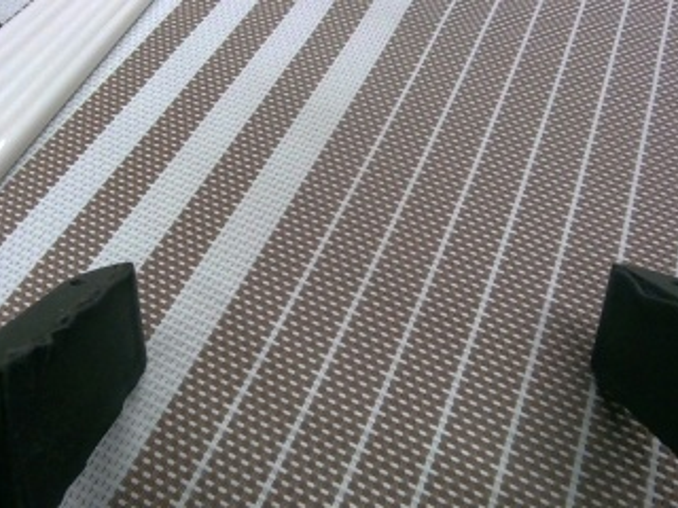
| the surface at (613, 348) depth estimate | 80mm |
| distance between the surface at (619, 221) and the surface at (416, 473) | 77mm |
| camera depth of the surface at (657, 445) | 89mm |
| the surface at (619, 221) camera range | 112mm |
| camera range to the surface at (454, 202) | 114mm |
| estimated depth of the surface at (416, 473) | 86mm |
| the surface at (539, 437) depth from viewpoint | 90mm |
